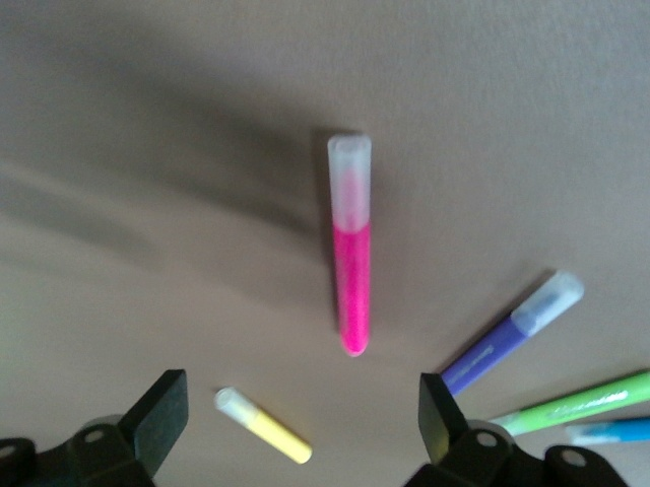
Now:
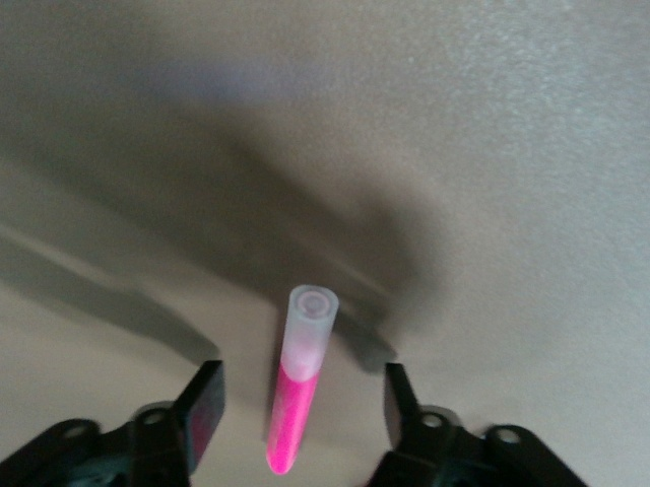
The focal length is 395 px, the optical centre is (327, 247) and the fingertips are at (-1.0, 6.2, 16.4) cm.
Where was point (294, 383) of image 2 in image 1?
[346, 236]
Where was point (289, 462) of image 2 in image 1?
[362, 339]
